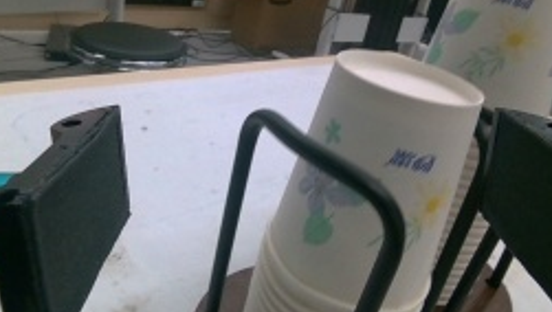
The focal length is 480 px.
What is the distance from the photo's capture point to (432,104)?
0.148 m

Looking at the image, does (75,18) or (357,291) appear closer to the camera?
(357,291)

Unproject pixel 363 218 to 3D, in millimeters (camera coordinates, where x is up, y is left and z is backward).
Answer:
(-21, -30, -165)

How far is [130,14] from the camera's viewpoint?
106.59 inches

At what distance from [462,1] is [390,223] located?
0.453 ft

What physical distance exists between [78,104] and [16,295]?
1.252ft

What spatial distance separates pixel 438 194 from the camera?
0.540 feet

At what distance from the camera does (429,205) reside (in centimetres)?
16.5

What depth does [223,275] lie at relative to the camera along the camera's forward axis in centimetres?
20.5

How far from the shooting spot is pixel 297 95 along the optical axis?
0.551m

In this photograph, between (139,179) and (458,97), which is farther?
(139,179)

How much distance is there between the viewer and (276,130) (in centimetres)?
14.9

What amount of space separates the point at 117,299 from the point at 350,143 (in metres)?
0.153

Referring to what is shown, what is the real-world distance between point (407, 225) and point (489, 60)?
96 millimetres

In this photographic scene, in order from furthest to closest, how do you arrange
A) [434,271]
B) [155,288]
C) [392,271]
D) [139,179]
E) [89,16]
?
[89,16]
[139,179]
[155,288]
[434,271]
[392,271]

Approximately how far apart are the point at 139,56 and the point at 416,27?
2048 mm

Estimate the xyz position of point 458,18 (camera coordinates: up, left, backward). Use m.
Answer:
(0.064, -0.085, -0.222)

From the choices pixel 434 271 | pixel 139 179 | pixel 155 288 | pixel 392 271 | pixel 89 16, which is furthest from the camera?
pixel 89 16

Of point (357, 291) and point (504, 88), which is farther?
point (504, 88)

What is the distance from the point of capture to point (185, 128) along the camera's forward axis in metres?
0.420

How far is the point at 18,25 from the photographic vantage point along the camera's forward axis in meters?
2.291

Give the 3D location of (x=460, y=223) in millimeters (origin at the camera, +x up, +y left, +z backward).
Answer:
(-26, -73, -194)

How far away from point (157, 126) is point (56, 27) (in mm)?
2190
